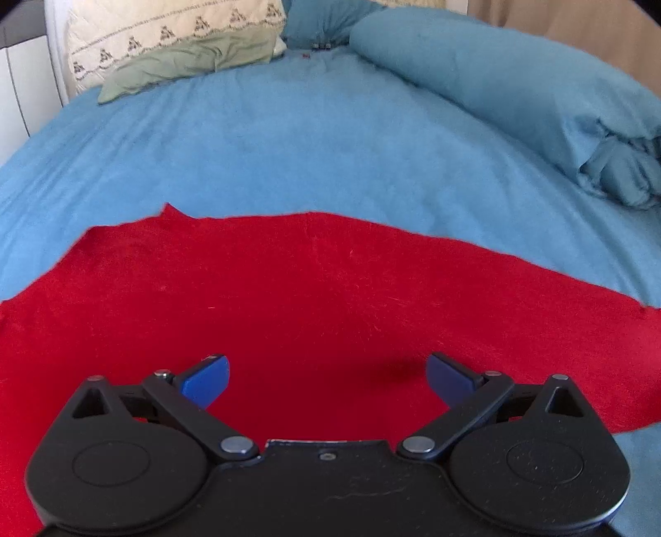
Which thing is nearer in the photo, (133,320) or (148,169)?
(133,320)

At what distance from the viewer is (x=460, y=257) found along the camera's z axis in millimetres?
203

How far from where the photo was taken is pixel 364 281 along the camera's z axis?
189 millimetres

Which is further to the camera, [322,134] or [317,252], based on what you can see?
[322,134]

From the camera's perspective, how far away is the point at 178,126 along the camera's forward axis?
407 millimetres

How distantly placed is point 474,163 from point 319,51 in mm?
905

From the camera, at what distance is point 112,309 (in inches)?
6.88

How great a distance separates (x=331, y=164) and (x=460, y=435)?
0.937ft

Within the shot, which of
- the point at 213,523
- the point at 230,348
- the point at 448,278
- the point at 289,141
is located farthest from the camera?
the point at 289,141

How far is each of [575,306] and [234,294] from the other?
24.8 cm

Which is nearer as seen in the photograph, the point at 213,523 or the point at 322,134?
the point at 213,523

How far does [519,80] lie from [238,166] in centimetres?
39.3

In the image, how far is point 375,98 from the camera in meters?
0.44

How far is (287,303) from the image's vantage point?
179mm

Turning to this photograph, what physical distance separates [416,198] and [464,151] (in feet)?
0.43

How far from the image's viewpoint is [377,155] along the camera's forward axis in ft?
1.01

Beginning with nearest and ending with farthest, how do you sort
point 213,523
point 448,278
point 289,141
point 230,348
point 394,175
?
1. point 213,523
2. point 230,348
3. point 448,278
4. point 394,175
5. point 289,141

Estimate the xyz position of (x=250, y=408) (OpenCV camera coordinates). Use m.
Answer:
(-0.039, 0.059, 0.140)

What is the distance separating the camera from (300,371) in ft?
0.50

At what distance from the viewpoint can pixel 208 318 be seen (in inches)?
6.78

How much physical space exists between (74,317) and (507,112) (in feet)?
1.79

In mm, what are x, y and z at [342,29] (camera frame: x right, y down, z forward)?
(54, -979, 845)

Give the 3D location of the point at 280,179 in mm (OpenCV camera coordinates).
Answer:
(-46, -105, 279)
